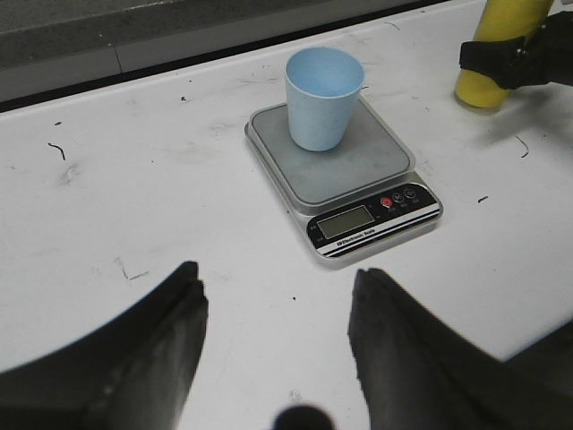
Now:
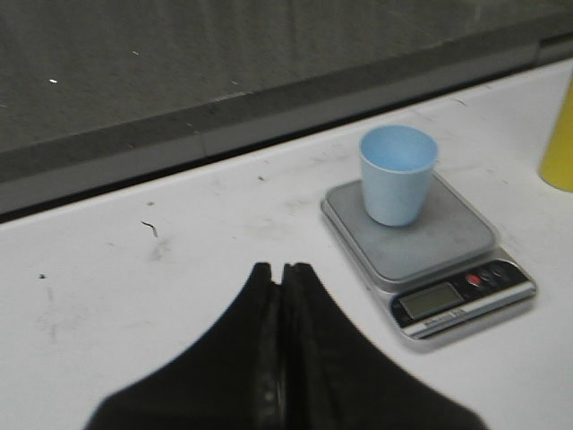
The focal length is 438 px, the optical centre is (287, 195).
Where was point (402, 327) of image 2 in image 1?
[316, 247]
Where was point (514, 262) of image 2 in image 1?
[425, 185]
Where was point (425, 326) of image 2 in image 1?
[338, 245]
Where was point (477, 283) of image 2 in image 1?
[389, 205]
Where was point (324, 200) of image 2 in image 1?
[249, 124]
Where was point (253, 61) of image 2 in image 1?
out of view
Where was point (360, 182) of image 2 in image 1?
[286, 106]
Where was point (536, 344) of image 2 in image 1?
[438, 260]
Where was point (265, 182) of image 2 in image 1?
[187, 103]
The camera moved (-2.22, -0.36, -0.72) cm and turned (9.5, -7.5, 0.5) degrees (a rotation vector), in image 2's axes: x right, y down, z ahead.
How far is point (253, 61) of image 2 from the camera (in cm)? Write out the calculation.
Same point in image 1: out of view, so can't triangulate
Estimated depth ≈ 63.9 cm
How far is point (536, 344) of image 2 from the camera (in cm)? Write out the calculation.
Same point in image 1: (438, 260)
Lens distortion: small
Corrected for the turn = (438, 260) rotated by (-9.5, 7.5, -0.5) degrees = (515, 341)
Disparity in x = 515 − 536 = -21 px
Pixels from centre = 515 − 287 = 228 px
Depth = (focal length × move right − pixels from centre × move ahead) / disparity = (438 × (-2.22) − 228 × (-0.72)) / (-21) = (-972.36 − (-164.16)) / (-21) = -808.2 / (-21) = 38.5 cm
